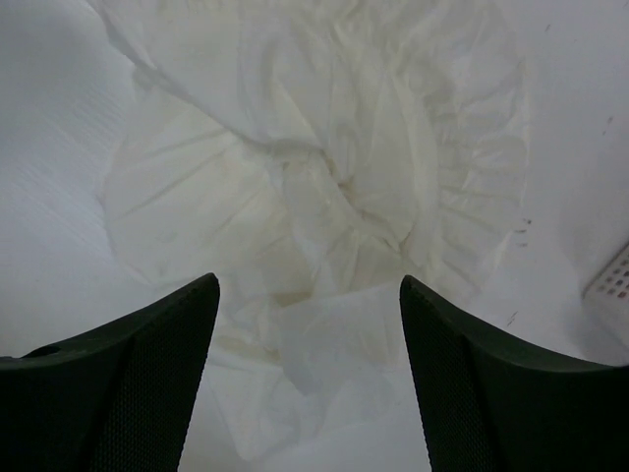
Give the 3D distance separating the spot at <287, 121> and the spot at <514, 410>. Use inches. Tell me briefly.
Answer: The spot at <514, 410> lies at a distance from the spot at <287, 121> of about 6.9 inches.
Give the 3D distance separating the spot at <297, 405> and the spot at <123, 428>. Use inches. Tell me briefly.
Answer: The spot at <123, 428> lies at a distance from the spot at <297, 405> of about 12.3 inches.
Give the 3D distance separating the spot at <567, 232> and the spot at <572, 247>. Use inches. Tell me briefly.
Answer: The spot at <572, 247> lies at a distance from the spot at <567, 232> of about 0.7 inches.
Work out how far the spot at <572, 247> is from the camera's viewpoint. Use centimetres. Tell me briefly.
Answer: The camera is separated from the spot at <572, 247> by 36.8 centimetres.
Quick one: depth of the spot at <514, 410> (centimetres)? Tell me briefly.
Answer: Measured from the camera, the spot at <514, 410> is 6.0 centimetres away.
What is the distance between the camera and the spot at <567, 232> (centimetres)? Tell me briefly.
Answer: From the viewpoint of this photo, the spot at <567, 232> is 36.4 centimetres away.
